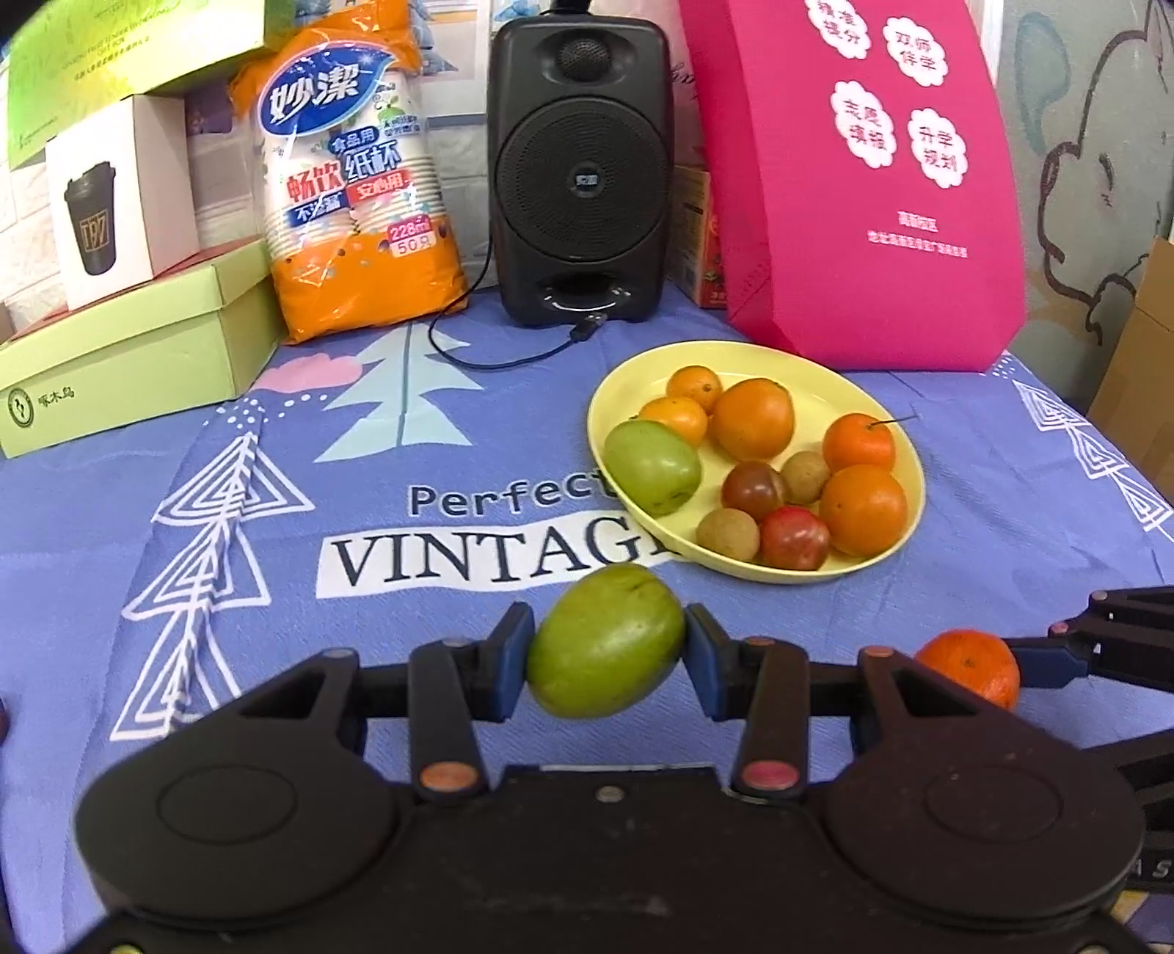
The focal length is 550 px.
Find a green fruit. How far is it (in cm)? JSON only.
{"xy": [609, 641], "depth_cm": 13.0}
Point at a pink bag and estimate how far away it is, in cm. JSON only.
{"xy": [858, 153], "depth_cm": 30.8}
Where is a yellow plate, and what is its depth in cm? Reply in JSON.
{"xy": [821, 395], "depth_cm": 33.3}
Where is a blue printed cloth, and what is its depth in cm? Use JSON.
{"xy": [381, 494], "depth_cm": 25.4}
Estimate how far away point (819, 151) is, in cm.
29.8
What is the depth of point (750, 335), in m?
0.366
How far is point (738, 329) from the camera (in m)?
0.376
